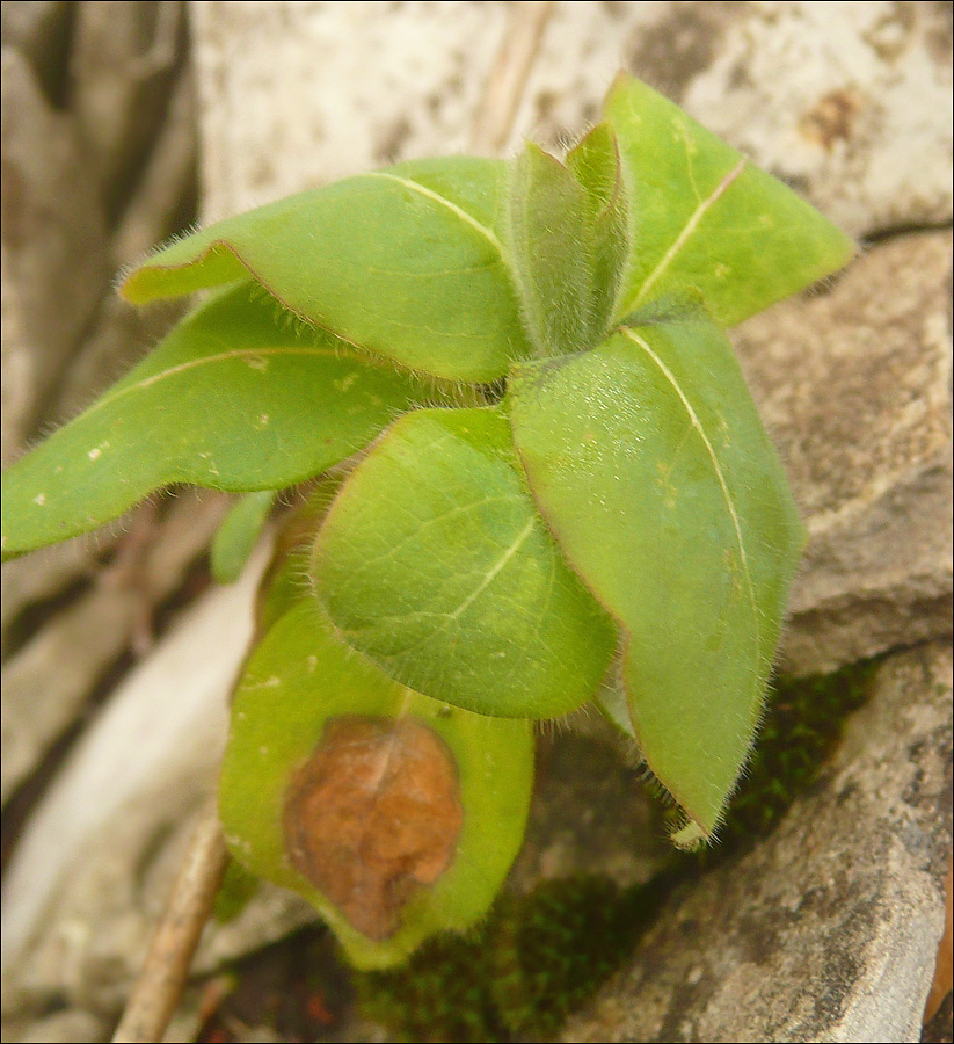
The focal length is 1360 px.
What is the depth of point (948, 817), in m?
0.122
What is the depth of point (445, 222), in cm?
11.6
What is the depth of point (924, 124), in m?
0.151
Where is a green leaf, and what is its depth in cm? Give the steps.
Location: (670, 533)
Edges: (624, 333), (712, 829)
Size in the image = √((712 − 624)² + (829 − 333)²) = 504 px
Physical size ≈ 3.8 cm
Distance = focal length × physical size ÷ size in the image = 1360 × 3.8 ÷ 504 = 10.3 cm
